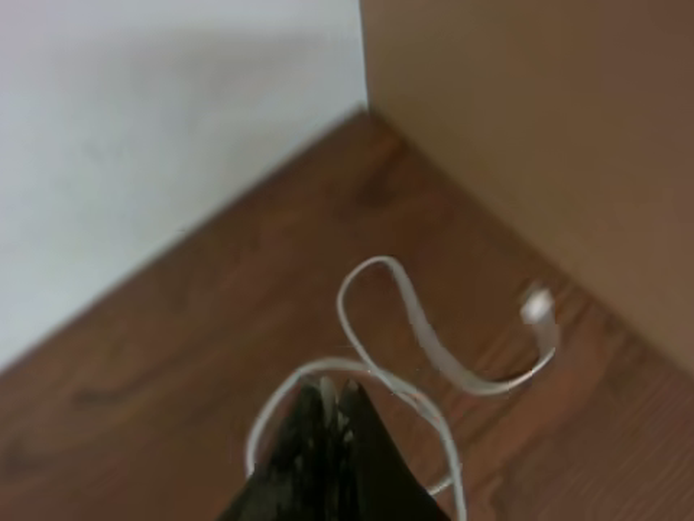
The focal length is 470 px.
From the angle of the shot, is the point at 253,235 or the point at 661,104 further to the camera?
the point at 253,235

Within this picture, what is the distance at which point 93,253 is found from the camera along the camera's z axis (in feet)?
1.271

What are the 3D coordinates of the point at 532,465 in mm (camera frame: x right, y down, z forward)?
(136, 150, 352)

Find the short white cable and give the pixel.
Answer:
[441,355]

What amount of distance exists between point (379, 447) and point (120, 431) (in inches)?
14.90

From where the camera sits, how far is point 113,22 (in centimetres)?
27.5

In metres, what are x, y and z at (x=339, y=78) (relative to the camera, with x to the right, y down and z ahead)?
(-0.008, -0.174, 0.449)

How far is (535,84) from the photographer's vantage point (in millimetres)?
310

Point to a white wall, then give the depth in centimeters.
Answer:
(78, 159), 31.9 centimeters

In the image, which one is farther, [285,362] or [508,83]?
[285,362]

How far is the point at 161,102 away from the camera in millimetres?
335

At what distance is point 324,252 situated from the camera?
430 millimetres

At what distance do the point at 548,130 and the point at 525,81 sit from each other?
37 millimetres

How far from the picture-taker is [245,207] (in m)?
0.454

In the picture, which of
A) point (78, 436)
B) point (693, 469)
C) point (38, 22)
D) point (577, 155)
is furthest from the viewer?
point (78, 436)

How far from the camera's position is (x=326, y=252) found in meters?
0.430

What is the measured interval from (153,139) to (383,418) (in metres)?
0.281

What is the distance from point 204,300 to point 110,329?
0.088 meters

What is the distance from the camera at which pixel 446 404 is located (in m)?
0.371
